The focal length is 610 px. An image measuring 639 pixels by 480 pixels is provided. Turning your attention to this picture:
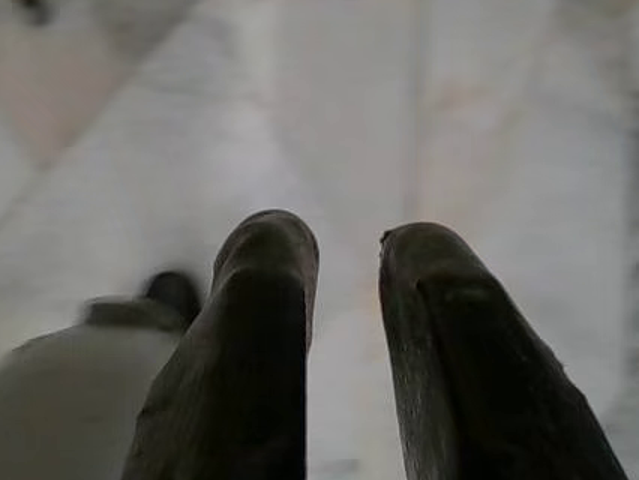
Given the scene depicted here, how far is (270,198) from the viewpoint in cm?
64.5

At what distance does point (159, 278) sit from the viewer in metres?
0.63

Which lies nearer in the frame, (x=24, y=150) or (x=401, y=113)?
(x=24, y=150)

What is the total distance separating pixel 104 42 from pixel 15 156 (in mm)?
144

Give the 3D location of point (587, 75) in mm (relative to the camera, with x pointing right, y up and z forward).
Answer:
(339, 209, 763)

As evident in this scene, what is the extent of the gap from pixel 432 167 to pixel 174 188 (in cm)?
28.3

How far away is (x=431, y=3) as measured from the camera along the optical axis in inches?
25.31

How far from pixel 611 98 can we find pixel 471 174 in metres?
0.26

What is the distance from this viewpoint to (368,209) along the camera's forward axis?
661 mm

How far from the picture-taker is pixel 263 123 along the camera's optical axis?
2.078 feet

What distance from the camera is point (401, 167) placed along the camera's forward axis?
0.66m

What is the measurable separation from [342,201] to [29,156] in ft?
1.07

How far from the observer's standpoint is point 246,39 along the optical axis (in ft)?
2.00

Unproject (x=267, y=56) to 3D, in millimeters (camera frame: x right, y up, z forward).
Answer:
(-55, 191, 615)

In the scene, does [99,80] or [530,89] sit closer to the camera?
[99,80]

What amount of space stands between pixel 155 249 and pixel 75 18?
247 mm

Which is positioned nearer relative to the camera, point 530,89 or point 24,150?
point 24,150

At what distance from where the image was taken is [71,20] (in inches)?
22.68

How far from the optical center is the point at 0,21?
564 mm

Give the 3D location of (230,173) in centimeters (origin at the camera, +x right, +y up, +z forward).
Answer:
(-9.7, 7.1, 63.7)

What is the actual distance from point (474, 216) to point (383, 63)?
0.20 metres
